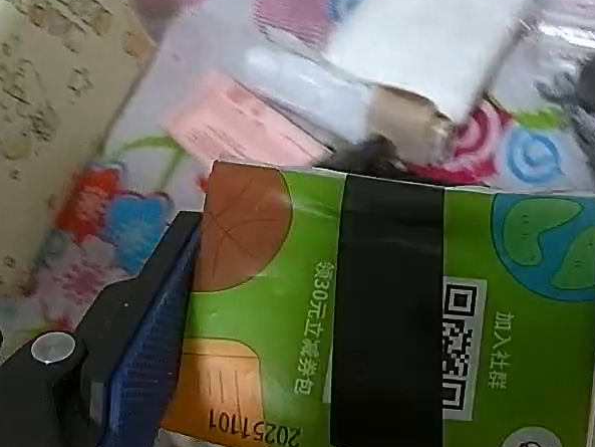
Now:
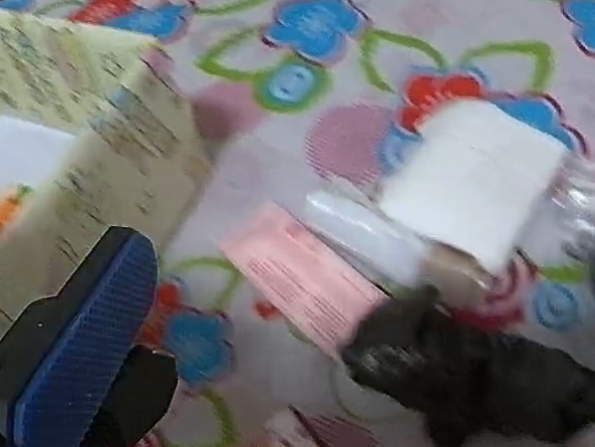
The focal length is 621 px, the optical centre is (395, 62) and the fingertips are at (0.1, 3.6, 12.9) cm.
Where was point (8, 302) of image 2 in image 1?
out of view
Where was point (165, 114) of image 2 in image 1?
out of view
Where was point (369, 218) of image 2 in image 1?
[312, 69]
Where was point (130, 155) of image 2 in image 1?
[53, 28]
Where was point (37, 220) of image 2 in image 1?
out of view
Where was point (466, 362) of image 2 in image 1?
[418, 220]
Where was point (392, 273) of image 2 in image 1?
[338, 127]
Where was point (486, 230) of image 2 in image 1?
[442, 70]
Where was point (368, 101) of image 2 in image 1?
out of view
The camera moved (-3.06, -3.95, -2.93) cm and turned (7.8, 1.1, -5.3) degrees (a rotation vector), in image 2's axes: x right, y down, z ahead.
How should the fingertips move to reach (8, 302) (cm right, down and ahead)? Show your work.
Match in image 1: out of view, so can't triangulate
Depth: about 19.1 cm
Right of the camera: about -14.8 cm
Down from the camera: about 9.2 cm
Offset = (right, down, depth) - fingertips = (-14.8, 9.2, 19.1) - (0.1, 3.6, 12.9) = (-14.9, 5.6, 6.2) cm
Between the fingers? no
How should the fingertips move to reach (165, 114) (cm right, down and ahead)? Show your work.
Match in image 1: out of view, so can't triangulate
Depth: about 29.0 cm
Right of the camera: about -11.3 cm
Down from the camera: about 2.5 cm
Offset = (right, down, depth) - fingertips = (-11.3, 2.5, 29.0) - (0.1, 3.6, 12.9) = (-11.4, -1.1, 16.1) cm
Between the fingers? no
